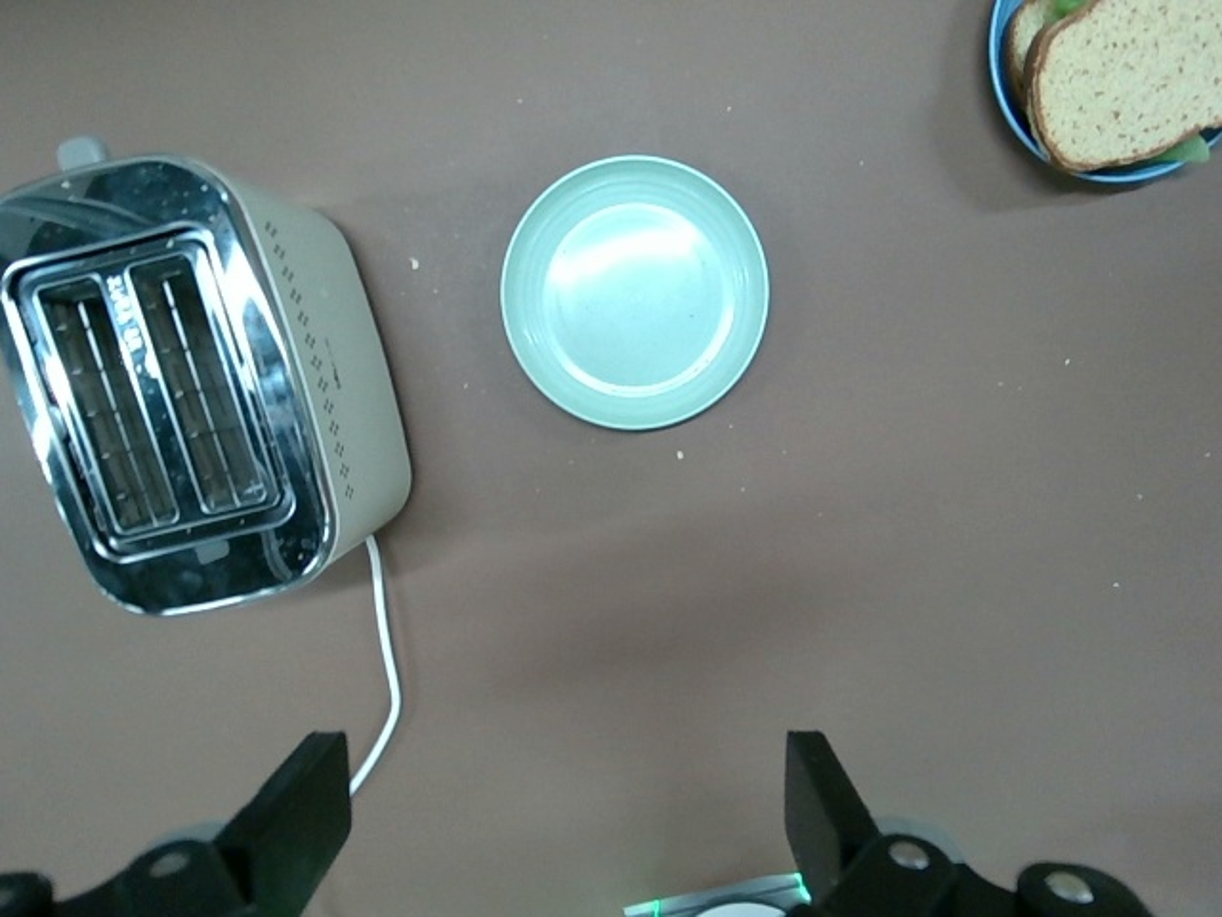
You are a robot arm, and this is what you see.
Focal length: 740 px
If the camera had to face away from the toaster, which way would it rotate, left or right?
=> right
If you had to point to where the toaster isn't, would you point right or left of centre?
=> right
